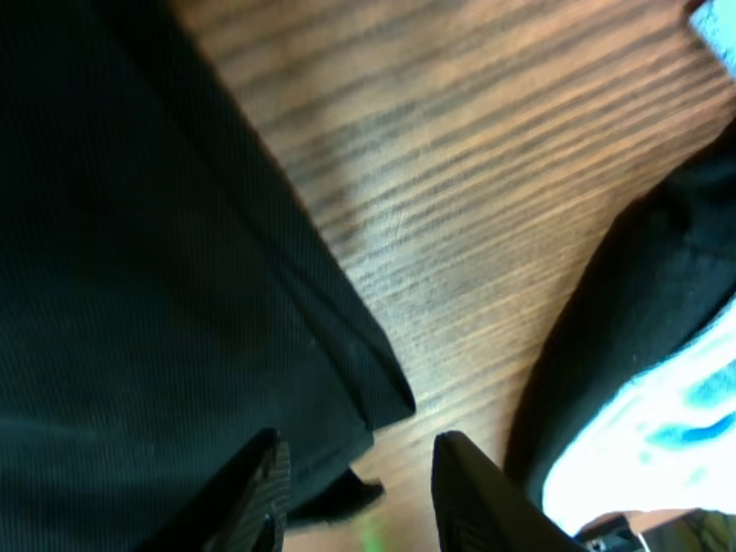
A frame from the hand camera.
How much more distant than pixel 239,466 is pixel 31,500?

~0.038m

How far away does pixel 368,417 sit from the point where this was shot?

~0.139m

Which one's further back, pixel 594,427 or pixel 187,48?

Pixel 594,427

